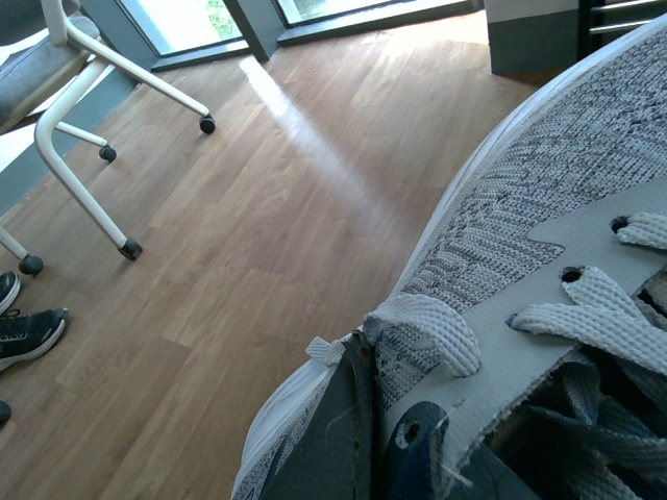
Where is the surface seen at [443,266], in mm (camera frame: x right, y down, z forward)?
(27, 2, 100)

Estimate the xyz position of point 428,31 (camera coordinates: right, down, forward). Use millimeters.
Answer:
(286, -673, 1239)

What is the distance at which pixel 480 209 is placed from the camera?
0.11m

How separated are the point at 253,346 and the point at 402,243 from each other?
0.32 metres

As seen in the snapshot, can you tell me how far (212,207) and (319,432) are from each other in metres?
1.08

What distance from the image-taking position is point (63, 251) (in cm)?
127.4

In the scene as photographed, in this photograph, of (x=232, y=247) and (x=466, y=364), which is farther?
(x=232, y=247)

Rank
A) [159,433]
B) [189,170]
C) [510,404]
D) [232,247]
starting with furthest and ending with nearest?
[189,170] > [232,247] > [159,433] > [510,404]

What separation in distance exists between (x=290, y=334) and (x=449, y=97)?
665mm

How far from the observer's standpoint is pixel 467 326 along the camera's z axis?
0.08 metres

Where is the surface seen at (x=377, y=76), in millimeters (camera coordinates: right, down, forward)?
(127, -513, 1185)

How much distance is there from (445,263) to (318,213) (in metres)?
0.80

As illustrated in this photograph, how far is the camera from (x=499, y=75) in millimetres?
951

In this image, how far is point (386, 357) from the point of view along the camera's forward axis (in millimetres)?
84

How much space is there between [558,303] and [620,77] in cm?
9.4

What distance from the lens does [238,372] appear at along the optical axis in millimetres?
723

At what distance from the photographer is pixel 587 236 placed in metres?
0.08

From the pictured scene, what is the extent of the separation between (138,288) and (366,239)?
1.933 feet

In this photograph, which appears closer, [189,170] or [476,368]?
[476,368]

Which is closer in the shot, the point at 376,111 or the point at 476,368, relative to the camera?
the point at 476,368

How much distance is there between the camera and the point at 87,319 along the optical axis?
1.00 meters

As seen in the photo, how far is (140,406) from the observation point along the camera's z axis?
0.78m

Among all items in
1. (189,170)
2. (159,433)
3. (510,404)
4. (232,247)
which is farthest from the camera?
(189,170)
